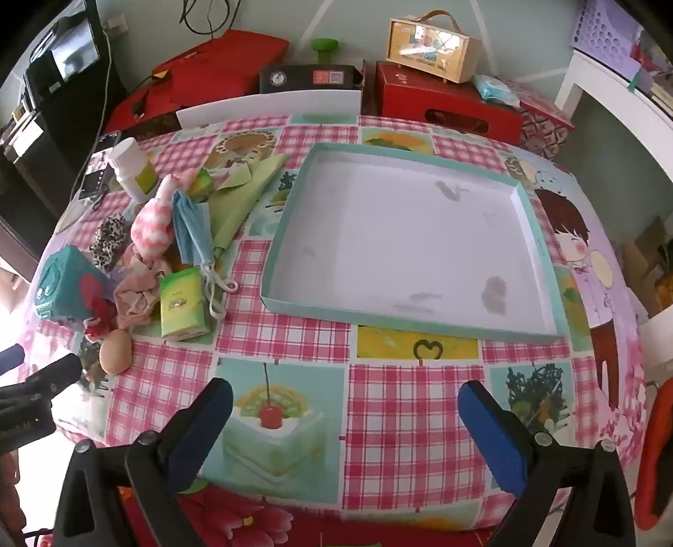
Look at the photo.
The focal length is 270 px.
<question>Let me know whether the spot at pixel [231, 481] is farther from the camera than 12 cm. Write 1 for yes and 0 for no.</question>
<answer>1</answer>
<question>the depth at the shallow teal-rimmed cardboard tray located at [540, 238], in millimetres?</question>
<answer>252 mm.</answer>
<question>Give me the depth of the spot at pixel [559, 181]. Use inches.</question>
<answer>14 in.</answer>
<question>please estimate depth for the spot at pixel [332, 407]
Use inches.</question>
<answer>8 in.</answer>
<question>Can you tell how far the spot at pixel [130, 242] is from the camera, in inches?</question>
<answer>12 in.</answer>
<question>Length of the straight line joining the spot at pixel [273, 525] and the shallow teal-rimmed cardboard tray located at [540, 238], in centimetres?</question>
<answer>39 cm.</answer>
